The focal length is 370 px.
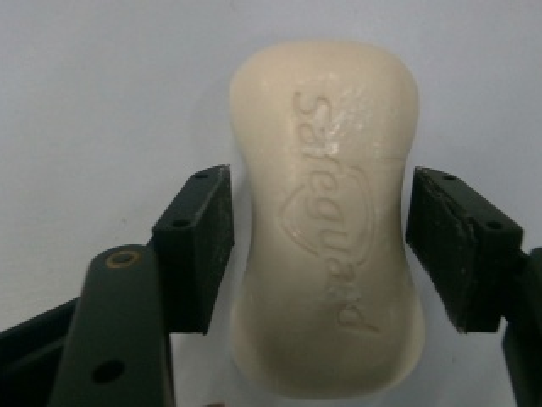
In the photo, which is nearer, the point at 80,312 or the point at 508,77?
the point at 80,312

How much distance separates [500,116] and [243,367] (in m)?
0.11

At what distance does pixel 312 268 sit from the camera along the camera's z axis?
0.255 ft

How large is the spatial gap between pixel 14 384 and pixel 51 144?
74mm

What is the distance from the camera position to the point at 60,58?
11.6 centimetres

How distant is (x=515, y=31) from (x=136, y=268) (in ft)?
0.45

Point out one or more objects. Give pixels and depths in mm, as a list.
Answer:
- soap bar (327, 211): 77 mm

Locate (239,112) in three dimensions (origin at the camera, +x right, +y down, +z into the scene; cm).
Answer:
(-0.7, -2.1, 8.7)

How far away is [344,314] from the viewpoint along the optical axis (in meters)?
0.08

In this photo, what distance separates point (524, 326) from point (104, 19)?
13.6 cm

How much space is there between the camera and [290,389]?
82mm

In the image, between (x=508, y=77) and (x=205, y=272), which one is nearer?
(x=205, y=272)

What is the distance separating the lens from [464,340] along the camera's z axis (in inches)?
4.50

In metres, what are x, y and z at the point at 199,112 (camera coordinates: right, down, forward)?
(-0.022, -0.028, 0.116)

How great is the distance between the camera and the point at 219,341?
116 millimetres

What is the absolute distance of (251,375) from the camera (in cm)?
8.6

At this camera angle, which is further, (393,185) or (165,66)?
(165,66)

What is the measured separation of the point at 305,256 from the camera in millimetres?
78
